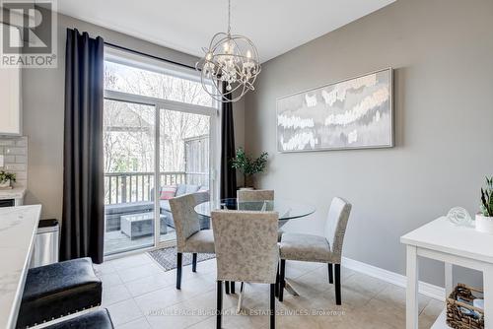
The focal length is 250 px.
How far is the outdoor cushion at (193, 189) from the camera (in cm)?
395.5
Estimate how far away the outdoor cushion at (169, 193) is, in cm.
369.6
